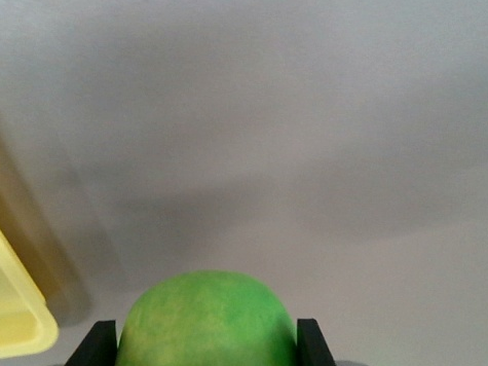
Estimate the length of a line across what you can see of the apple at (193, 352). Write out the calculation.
Physical size ≈ 6.2 cm
Edges: (118, 352), (295, 352)
Apparent size = 295 − 118 = 177 px
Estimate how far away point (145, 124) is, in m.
0.264
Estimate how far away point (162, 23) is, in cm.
23.1
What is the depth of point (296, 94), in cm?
24.9
